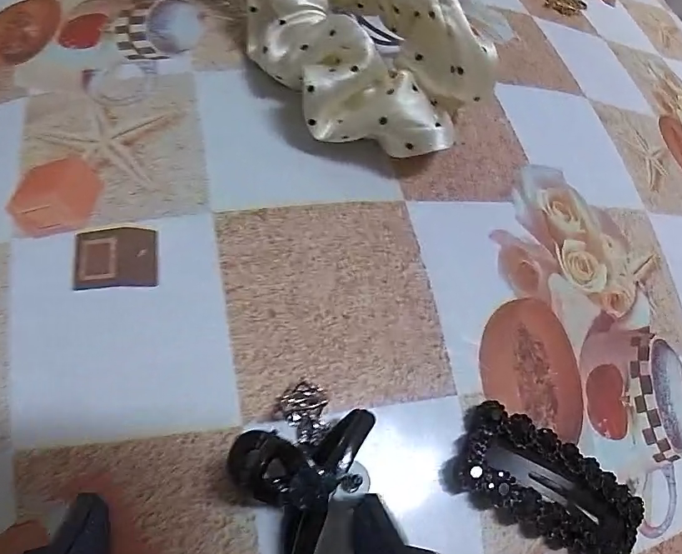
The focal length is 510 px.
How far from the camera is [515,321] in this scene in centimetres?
16.6

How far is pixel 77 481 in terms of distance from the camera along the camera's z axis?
0.112 m

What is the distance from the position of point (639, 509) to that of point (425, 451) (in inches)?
3.47

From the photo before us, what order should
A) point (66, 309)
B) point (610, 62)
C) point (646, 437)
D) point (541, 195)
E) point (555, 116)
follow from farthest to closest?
point (610, 62), point (555, 116), point (541, 195), point (646, 437), point (66, 309)

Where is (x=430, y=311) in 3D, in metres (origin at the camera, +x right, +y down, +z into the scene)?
(0.028, 0.010, 0.159)

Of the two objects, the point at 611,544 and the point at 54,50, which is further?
the point at 54,50

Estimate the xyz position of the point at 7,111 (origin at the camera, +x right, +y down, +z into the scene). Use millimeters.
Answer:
(-119, -69, 158)

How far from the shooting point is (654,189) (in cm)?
22.3

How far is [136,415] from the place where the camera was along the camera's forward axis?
0.407 feet

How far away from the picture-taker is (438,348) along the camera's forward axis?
0.154m

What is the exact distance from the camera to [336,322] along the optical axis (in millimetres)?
149

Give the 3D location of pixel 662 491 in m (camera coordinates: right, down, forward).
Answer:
(0.127, 0.071, 0.155)

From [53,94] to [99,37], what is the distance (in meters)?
0.038

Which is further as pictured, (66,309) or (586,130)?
(586,130)

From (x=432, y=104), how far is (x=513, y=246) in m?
0.056

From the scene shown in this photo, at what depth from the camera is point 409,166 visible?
0.183 m

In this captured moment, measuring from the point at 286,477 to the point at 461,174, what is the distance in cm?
12.7

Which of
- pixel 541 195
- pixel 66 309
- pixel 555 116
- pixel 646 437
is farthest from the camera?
pixel 555 116

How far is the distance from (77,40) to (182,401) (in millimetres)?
160

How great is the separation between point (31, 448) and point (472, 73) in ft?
0.564

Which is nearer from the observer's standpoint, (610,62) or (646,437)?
(646,437)

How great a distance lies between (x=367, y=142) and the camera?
0.183 meters

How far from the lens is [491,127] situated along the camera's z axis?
0.672 feet
